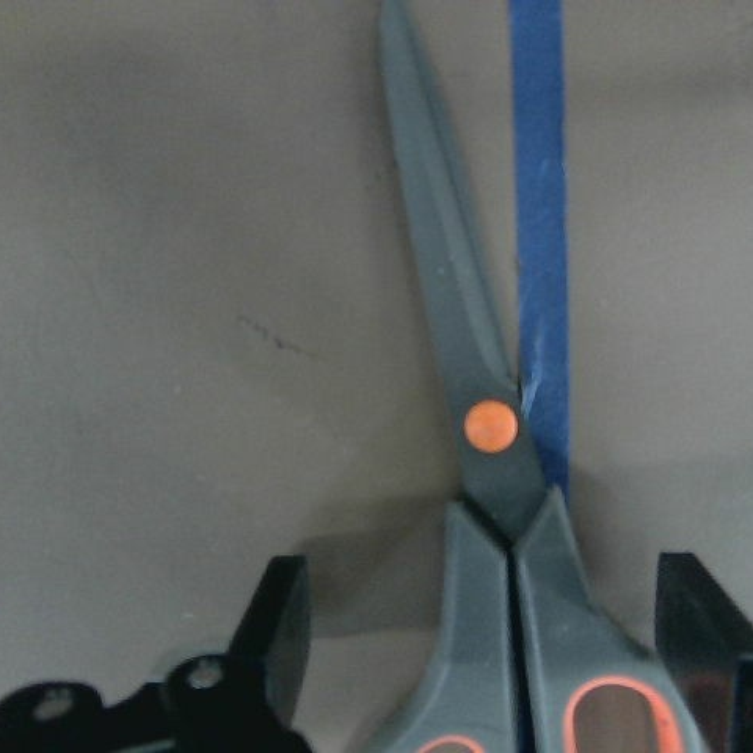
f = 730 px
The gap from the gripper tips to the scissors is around 20 mm.
